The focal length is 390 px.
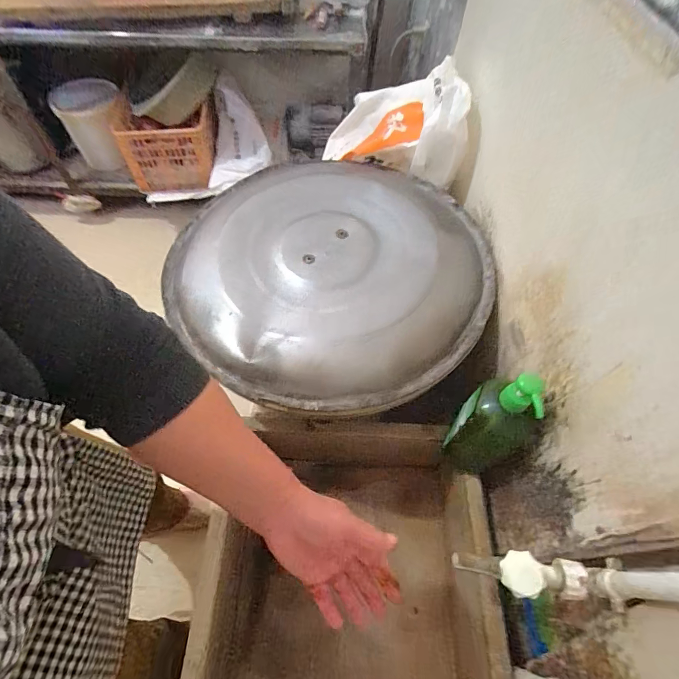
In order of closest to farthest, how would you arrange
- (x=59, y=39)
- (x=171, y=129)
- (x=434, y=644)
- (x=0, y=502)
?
(x=0, y=502) < (x=434, y=644) < (x=59, y=39) < (x=171, y=129)

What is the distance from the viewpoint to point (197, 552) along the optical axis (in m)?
1.09

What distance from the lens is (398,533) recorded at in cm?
86.4

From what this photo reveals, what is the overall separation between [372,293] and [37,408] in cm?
56.3

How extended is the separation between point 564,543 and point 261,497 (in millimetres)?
392

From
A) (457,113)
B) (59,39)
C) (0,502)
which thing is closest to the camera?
(0,502)

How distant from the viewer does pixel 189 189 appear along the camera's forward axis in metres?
1.68

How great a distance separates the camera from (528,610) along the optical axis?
0.65 metres

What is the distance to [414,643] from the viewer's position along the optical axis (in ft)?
2.51

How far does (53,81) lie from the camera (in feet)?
4.63

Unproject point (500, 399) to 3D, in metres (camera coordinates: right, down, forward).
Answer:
(0.223, 0.082, 0.556)

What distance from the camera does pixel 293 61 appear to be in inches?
57.22

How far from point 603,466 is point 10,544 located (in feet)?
1.71

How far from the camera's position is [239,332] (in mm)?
661

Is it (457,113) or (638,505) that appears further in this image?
(457,113)

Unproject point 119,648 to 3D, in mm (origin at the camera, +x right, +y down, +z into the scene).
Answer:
(-315, 438, 559)

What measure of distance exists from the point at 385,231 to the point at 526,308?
30.8cm

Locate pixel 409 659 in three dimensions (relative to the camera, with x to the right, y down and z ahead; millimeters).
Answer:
(129, 593, 754)

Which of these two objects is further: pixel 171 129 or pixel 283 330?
pixel 171 129

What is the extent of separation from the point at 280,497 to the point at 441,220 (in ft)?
2.12

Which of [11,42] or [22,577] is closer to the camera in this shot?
[22,577]

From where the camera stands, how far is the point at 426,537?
843 mm

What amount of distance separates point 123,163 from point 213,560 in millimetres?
1672
